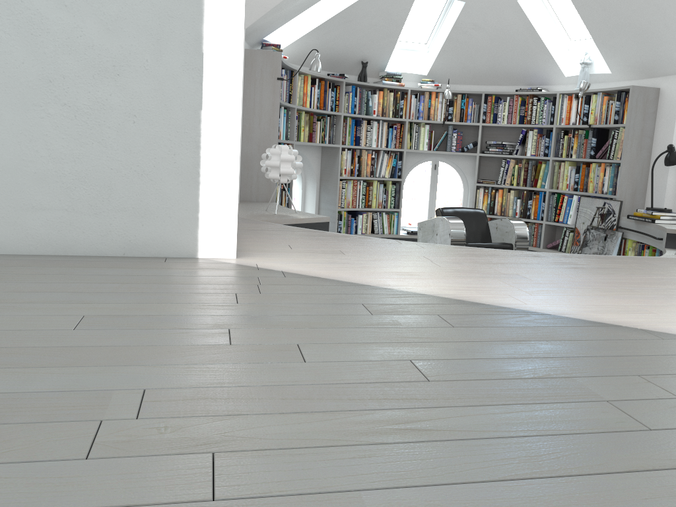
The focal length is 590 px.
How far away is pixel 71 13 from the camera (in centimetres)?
231

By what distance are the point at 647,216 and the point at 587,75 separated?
6.31 feet

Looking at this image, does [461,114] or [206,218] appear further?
[461,114]

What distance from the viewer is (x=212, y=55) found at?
244 cm

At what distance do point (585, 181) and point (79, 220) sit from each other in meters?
5.83

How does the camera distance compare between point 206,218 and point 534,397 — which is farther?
point 206,218

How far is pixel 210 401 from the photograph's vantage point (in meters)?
1.12

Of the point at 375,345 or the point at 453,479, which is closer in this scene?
the point at 453,479

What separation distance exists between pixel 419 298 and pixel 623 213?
16.7 ft

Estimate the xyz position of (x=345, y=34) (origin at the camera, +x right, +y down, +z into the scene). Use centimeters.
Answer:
(9, -227, 661)

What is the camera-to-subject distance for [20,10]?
2.27m

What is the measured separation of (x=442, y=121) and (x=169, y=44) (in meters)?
5.51

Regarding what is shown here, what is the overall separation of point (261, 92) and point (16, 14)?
10.2ft

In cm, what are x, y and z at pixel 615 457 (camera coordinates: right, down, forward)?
(47, 38, 100)

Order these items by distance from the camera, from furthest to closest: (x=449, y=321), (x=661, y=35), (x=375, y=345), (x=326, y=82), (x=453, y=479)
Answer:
1. (x=326, y=82)
2. (x=661, y=35)
3. (x=449, y=321)
4. (x=375, y=345)
5. (x=453, y=479)

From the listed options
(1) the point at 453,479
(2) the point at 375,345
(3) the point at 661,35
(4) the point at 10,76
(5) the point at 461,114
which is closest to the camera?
(1) the point at 453,479

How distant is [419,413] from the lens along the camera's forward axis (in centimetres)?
113

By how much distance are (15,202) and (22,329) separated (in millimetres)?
1087

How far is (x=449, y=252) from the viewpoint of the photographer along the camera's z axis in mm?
3105

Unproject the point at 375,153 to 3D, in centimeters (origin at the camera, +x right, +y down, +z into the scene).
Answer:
(47, -104, 740)

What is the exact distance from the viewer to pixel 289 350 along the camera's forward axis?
4.72 feet

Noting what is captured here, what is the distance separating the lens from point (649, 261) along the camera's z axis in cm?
322

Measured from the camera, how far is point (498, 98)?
7313 mm
